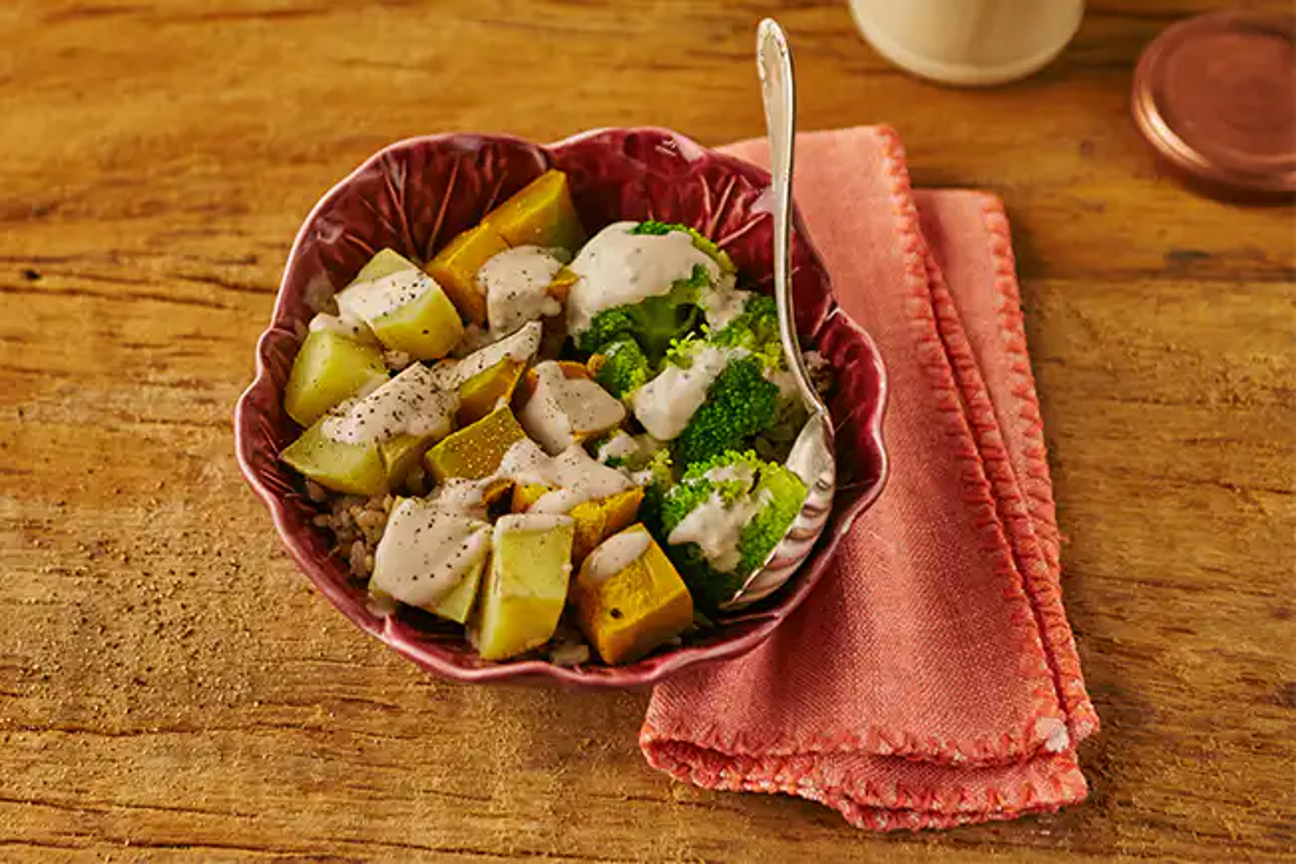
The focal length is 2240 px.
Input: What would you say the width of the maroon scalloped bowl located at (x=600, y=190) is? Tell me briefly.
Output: 7.2 inches, roughly.
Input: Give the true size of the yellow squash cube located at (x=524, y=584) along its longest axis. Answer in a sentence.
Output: It comes to about 1.6 inches.
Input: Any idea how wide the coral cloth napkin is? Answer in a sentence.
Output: I'd put it at 4.8 inches.
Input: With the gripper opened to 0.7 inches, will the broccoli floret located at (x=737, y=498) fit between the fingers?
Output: no
